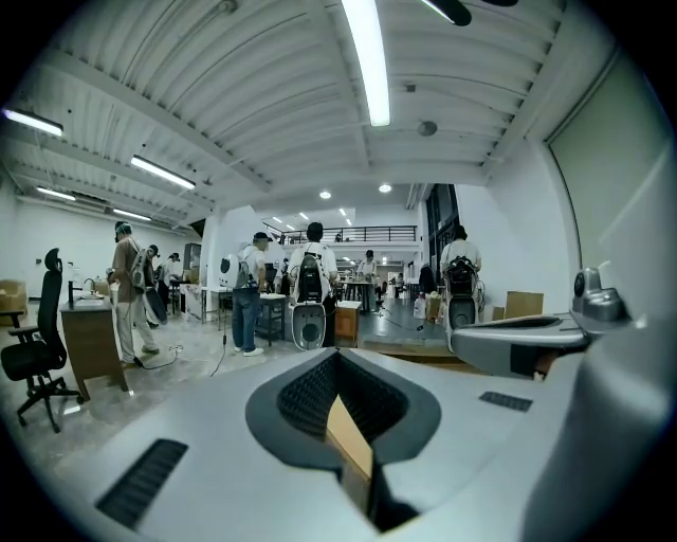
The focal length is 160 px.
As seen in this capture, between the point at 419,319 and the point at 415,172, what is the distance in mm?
2901

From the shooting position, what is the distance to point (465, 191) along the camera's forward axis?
2558mm

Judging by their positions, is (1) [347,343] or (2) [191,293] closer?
(1) [347,343]

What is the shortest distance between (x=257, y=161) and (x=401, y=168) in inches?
90.04

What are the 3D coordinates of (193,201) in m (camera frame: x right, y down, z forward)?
(-3.353, -1.608, 2.822)

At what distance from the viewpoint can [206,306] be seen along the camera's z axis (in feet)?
10.15

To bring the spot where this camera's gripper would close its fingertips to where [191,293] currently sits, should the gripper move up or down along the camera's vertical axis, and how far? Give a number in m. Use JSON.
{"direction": "down", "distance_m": 0.482}

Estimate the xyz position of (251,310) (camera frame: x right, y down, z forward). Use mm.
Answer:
(-1141, 541, 1961)

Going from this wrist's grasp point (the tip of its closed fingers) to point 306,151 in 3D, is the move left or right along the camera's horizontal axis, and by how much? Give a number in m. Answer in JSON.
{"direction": "left", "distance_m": 0.454}

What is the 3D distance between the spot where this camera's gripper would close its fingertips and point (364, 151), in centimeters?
238.6

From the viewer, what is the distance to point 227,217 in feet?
11.72

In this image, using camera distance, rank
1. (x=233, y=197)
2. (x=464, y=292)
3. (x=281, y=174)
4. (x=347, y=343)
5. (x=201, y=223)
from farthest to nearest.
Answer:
1. (x=201, y=223)
2. (x=233, y=197)
3. (x=281, y=174)
4. (x=347, y=343)
5. (x=464, y=292)

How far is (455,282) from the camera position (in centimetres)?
165.3

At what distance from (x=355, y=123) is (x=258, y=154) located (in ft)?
5.08

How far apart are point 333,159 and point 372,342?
2.82 meters

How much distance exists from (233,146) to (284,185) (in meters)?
1.12

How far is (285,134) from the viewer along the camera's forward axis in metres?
1.66

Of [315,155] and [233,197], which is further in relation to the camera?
[233,197]

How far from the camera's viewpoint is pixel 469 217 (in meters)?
2.56

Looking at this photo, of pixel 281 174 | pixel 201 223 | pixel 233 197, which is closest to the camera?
pixel 281 174

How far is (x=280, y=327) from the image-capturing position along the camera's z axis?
2.64 metres

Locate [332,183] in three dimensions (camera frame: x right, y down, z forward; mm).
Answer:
(-66, -1443, 2468)

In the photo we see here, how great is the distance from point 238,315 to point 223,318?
1754 mm

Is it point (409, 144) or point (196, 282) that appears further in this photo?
point (196, 282)

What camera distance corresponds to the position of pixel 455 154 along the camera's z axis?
5.510ft

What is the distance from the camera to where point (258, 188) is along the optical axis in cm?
267.9

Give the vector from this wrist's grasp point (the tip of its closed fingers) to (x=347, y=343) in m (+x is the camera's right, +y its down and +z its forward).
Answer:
(0.137, 0.927, 1.917)
